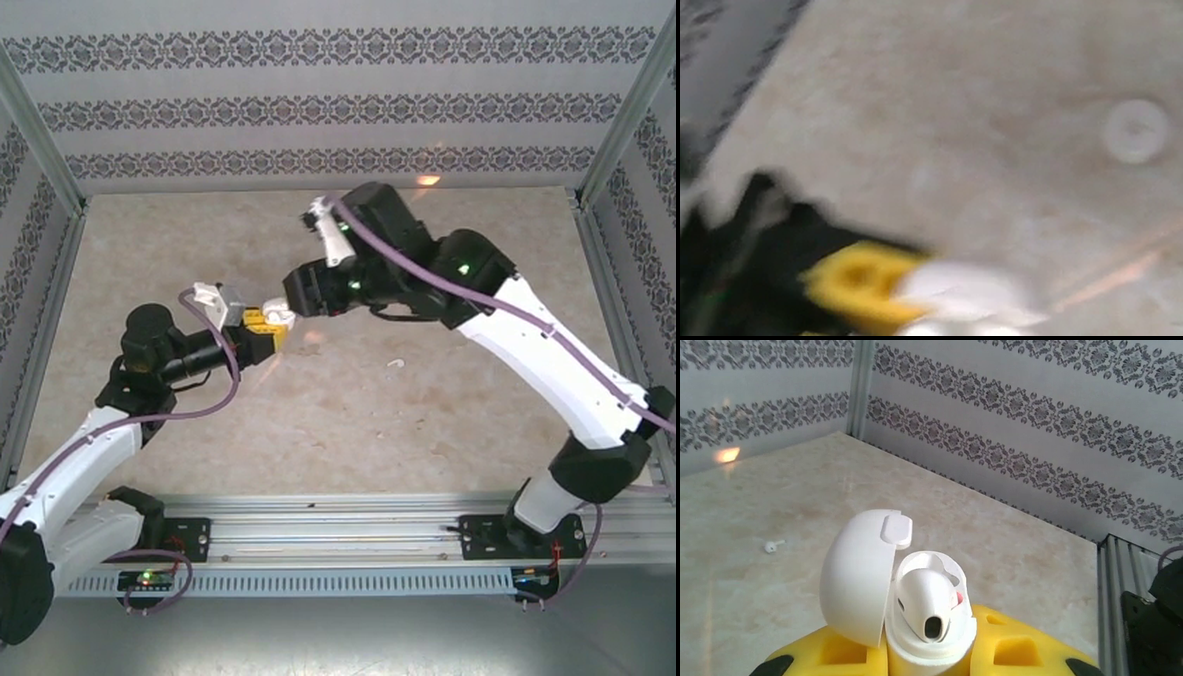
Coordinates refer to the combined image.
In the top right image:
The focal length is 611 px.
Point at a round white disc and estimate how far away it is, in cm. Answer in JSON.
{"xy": [1134, 127], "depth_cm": 44.8}
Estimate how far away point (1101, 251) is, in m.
0.451
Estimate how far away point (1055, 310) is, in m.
0.452
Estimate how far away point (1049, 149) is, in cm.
49.3
